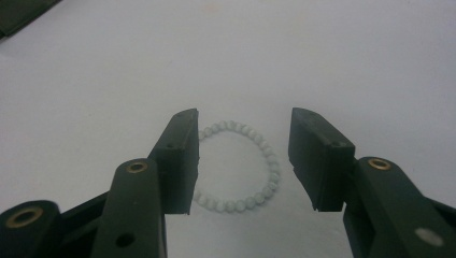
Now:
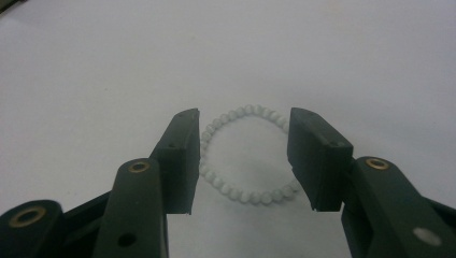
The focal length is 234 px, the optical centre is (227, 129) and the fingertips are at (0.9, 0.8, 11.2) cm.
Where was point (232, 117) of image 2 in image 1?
[215, 130]
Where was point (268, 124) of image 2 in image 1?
[246, 139]
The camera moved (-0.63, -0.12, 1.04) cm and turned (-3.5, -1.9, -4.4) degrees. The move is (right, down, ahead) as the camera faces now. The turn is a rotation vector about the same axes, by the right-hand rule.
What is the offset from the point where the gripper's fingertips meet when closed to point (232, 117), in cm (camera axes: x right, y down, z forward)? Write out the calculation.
Match in image 1: (215, 130)
Lens distortion: small
With the camera's turn undone = (215, 130) rotated by (3.5, 1.9, 4.4) degrees = (223, 115)
Shift in x = 223 - 232 = -9 px, too small to triangulate
Depth ≈ 15.2 cm
Right of the camera = (x - centre x) · depth / focal length = (232 - 227) · 15.2 / 234 = 0.3 cm
Down from the camera = (y - centre y) · depth / focal length = (117 - 129) · 15.2 / 234 = -0.8 cm
From the fingertips = (right, down, depth) - fingertips = (0.3, -0.8, 15.2) - (0.9, 0.8, 11.2) = (-0.6, -1.6, 4.0) cm
Between the fingers? no
